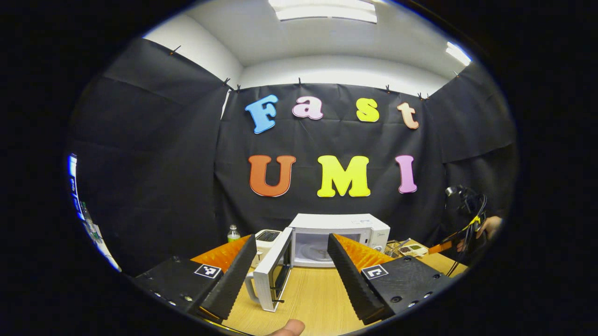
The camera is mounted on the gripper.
From the viewpoint of this photo, the point at (414, 132) is 823 mm away.
The distance between the lens and the point at (302, 202) is 860 mm.
Relative to the camera, the point at (400, 93) sits at a depth of 889 mm.
In the real scene, the point at (275, 154) and the point at (400, 93) are separated by 1200 mm, point to point.
The point at (302, 202) and the point at (338, 108) sit about 766 mm from each other.
